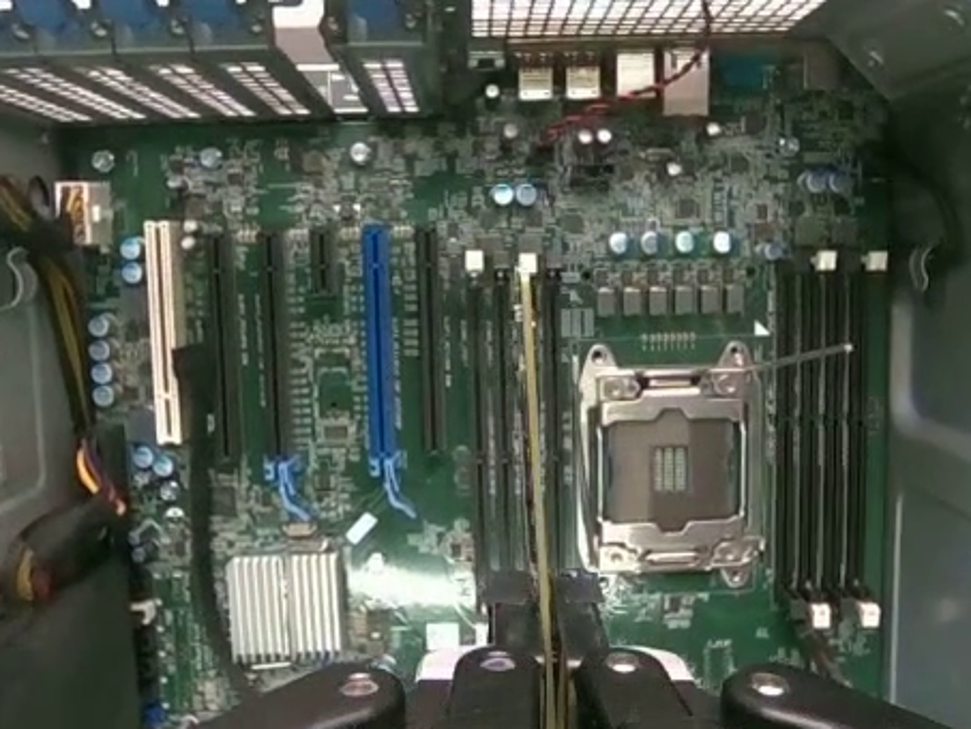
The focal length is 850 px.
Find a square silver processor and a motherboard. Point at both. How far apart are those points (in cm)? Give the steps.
Square silver processor: at (669, 477), depth: about 35.0 cm
Motherboard: at (365, 275), depth: about 33.1 cm
Gap across the image: about 14.8 cm
Depth gap = 35.0 - 33.1 = 1.9 cm
Total distance = sqrt(gap across the image^2 + depth gap^2) = sqrt(14.8^2 + 1.9^2) = 14.9 cm
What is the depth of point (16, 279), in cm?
29.1
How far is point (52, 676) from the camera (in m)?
0.27
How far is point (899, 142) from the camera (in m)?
0.34
